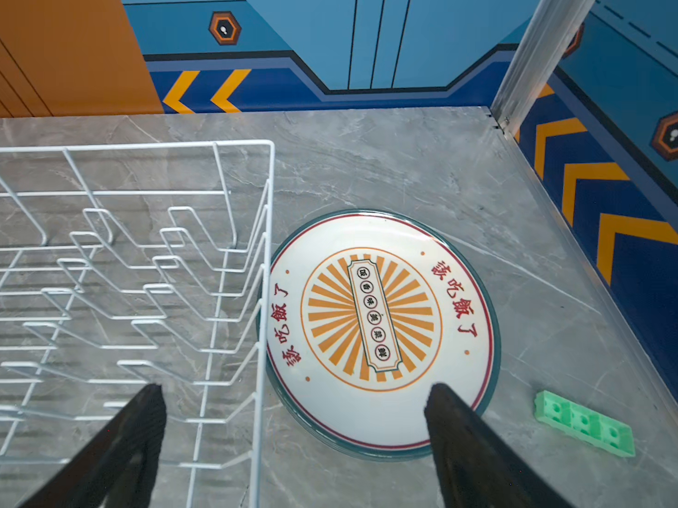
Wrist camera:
[INFO] wrist image vertical delta from the gripper's centerline to the green block located at (582, 424): Down: 158 mm.
[INFO] measured depth of the green block located at (582, 424): 247 mm.
[INFO] L/R offset from the jaws to the green block located at (582, 424): Right: 226 mm.
[INFO] the plates located at (376, 319) side relative to gripper (left/right): Right.
